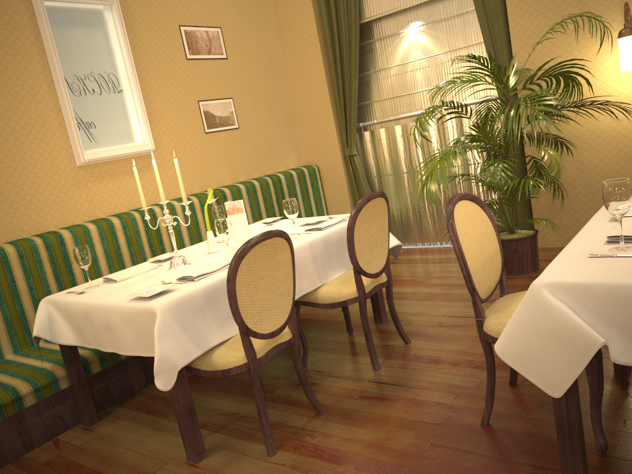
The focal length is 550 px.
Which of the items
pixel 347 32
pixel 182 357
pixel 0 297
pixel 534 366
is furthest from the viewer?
pixel 347 32

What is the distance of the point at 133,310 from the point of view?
7.78 feet

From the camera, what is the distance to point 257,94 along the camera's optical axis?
5.48 m

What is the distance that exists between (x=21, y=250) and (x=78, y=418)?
115 cm

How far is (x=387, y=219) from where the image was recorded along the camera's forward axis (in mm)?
3149

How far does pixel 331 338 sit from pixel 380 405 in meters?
1.01

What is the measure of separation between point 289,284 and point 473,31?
11.2ft

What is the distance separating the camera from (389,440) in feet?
7.59

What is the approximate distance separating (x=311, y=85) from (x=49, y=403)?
398 cm

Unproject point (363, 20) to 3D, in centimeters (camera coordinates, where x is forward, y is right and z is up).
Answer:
(532, 46, 211)

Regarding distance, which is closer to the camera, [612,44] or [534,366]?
[534,366]

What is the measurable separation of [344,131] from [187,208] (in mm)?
3084

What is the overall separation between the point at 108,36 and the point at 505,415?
3.91 meters

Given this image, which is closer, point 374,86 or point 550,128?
point 550,128

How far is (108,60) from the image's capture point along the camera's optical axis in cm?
429

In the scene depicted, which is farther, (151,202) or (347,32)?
(347,32)

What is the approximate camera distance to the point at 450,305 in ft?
12.4

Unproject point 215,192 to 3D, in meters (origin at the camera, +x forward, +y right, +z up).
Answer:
(4.80, -0.88, 0.39)

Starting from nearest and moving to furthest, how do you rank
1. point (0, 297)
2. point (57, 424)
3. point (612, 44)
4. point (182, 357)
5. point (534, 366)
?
1. point (534, 366)
2. point (182, 357)
3. point (57, 424)
4. point (0, 297)
5. point (612, 44)

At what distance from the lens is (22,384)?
2.88 metres

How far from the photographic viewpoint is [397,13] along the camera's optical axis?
5.21 m

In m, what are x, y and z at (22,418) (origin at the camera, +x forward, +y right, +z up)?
(2.84, -1.52, -0.94)

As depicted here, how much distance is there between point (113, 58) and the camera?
14.2ft
